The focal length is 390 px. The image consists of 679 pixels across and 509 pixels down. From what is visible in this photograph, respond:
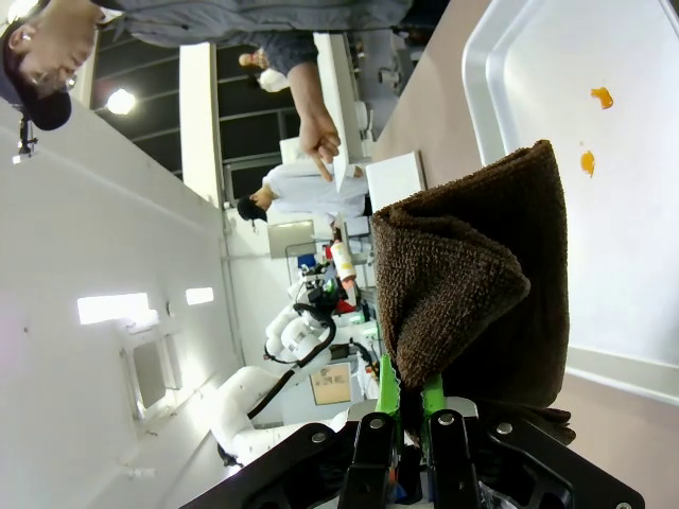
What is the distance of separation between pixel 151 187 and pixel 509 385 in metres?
3.984

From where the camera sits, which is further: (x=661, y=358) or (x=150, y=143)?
(x=150, y=143)

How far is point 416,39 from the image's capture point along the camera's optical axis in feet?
7.022

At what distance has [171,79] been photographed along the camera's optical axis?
5374 millimetres

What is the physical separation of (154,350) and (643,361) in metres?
3.371

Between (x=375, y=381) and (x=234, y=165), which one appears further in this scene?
(x=234, y=165)

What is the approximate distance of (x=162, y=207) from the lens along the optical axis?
3807 mm

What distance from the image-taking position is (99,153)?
251.6 cm

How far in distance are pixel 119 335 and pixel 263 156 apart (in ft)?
14.431

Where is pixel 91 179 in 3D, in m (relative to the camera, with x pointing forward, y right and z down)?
(2.400, -1.765, -0.631)

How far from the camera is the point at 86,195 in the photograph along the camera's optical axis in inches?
91.02

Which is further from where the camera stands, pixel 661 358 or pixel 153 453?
pixel 153 453

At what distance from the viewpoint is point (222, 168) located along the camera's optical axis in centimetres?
602.0

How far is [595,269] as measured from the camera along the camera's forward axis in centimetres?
27.2

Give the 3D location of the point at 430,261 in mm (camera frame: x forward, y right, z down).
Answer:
(111, 28, -1)

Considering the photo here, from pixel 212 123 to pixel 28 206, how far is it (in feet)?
14.820

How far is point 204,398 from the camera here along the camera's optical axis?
12.920 feet

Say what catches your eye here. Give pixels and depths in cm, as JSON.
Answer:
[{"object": "cloth", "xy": [467, 287], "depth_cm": 10.6}]
